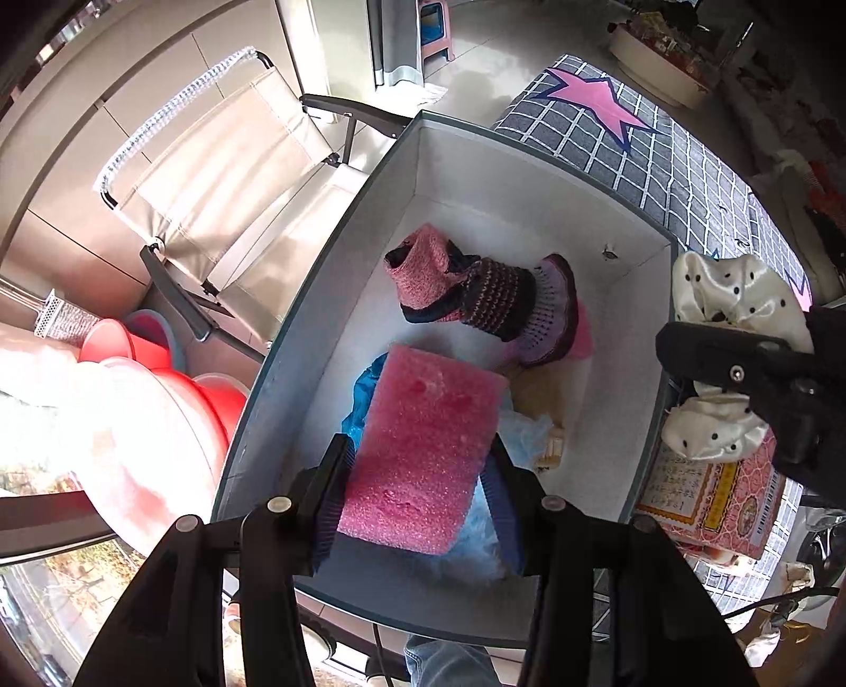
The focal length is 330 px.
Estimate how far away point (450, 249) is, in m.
0.21
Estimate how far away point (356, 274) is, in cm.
20.7
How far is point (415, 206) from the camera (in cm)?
25.8
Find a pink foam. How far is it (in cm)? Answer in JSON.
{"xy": [430, 428], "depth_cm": 10.3}
